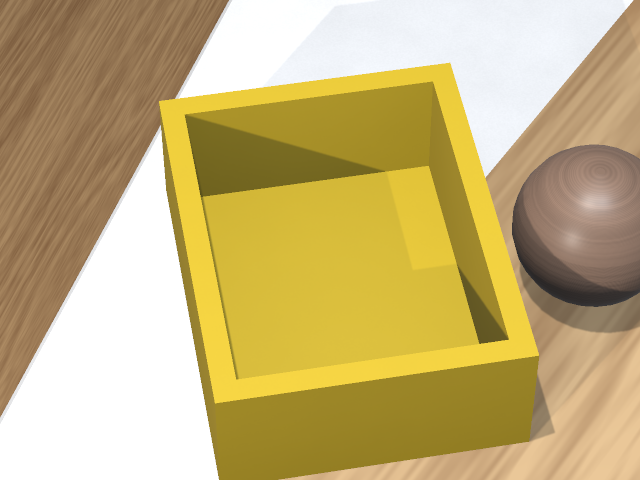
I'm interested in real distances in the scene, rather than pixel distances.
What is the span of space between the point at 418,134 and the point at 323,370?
0.131 m

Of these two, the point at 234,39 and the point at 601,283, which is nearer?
the point at 601,283

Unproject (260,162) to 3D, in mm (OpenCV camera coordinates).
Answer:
(-21, -27, 802)

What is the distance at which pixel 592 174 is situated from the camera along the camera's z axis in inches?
29.42

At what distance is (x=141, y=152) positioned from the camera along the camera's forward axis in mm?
1970

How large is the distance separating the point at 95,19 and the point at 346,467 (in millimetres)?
1382

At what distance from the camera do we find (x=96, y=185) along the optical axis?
194.6 cm

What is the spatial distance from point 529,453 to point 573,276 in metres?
0.060

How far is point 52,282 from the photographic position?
1877mm

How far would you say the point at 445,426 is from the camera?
0.730 metres

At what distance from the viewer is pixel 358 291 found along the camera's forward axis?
78.2cm

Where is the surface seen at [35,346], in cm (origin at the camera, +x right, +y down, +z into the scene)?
(-22.9, 8.6, 183.4)

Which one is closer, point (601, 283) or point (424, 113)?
point (601, 283)

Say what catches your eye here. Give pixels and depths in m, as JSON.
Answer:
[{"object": "ball", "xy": [582, 225], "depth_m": 0.742}]

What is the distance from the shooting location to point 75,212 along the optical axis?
1926mm

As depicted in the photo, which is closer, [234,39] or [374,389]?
[374,389]

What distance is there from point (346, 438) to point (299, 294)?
2.89 inches

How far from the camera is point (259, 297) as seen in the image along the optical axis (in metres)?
0.781
